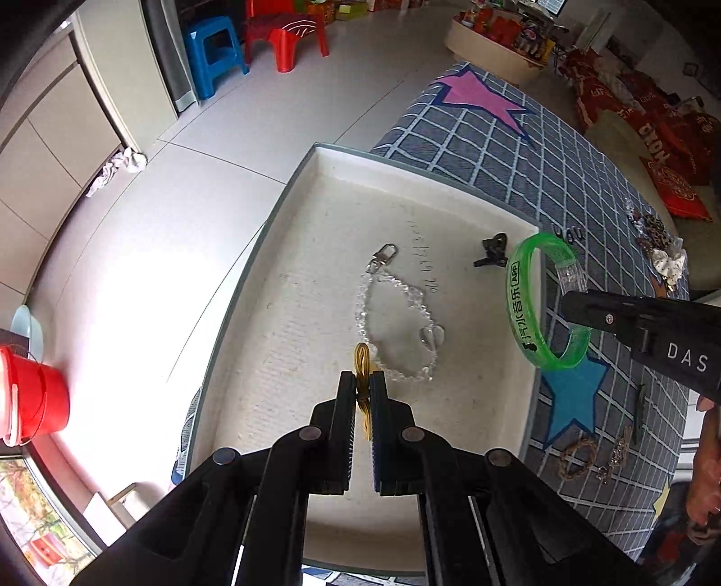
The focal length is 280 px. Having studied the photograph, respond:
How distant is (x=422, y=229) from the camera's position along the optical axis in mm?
216

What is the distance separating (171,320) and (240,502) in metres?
0.849

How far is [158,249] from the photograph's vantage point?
0.744m

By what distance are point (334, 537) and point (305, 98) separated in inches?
56.93

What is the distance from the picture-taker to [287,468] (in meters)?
0.058

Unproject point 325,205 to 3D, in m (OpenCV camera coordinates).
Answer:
(-0.031, -0.083, 0.213)

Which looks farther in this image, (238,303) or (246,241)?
(246,241)

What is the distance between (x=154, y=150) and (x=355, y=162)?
1.299 metres

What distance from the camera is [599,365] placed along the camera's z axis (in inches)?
8.41

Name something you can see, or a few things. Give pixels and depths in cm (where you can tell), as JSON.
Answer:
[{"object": "white tray", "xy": [315, 235], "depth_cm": 20.4}, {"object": "clear bead chain", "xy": [397, 315]}, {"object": "yellow hair tie", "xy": [362, 360]}, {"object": "woven ring", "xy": [576, 457]}]

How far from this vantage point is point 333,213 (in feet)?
0.693

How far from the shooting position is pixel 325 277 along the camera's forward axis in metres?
0.195

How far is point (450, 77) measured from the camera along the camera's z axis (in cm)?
32.2

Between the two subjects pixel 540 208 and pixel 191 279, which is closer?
pixel 540 208

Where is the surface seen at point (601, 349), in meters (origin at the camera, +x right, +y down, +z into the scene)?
(0.260, 0.045, 0.219)

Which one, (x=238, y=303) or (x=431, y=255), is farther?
(x=431, y=255)

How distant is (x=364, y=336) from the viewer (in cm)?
18.6

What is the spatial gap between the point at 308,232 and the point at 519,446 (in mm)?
223
